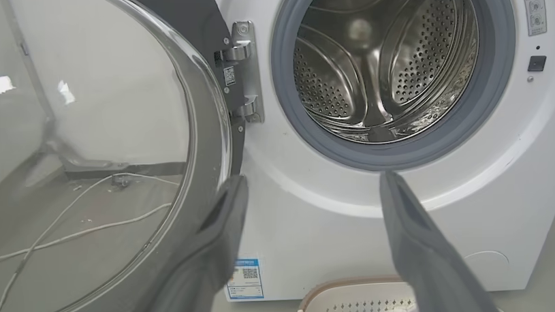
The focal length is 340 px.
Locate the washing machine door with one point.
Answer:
[51,150]

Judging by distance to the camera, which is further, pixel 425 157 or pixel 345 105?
pixel 345 105

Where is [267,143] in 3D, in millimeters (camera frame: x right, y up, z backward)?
(-14, 19, -525)

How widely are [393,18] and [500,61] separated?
1.264ft

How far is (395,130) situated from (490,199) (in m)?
0.195

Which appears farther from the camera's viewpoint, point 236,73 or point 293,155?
point 293,155

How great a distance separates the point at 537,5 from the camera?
38.5 centimetres

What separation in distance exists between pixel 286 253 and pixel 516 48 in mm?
488

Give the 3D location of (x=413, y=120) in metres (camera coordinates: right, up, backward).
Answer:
(0.228, 0.061, -0.539)

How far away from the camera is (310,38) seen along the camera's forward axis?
0.793 m

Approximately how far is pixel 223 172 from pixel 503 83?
40.7 cm

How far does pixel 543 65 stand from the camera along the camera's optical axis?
16.36 inches

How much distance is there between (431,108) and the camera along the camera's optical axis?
0.514 meters

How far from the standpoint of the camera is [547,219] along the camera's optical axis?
0.508 metres

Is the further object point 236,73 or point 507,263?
point 507,263

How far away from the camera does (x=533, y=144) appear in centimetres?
45.0

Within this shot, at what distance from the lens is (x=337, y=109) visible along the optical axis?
2.801 ft

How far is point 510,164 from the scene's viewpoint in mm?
470
